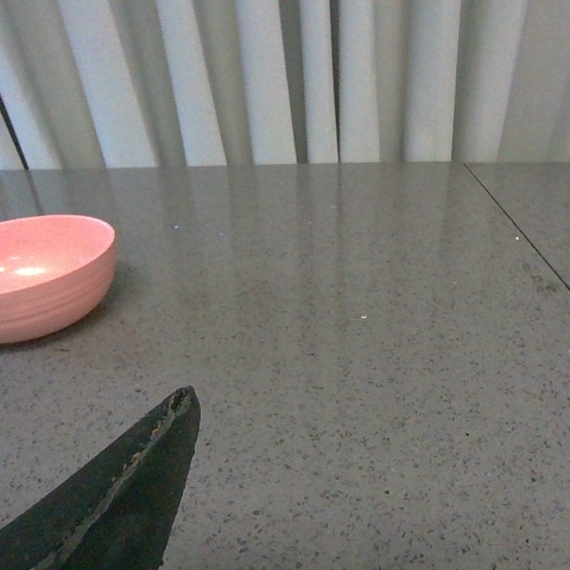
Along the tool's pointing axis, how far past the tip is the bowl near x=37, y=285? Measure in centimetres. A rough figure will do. 17
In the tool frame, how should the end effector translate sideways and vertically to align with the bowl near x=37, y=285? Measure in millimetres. 189 left / 69 down
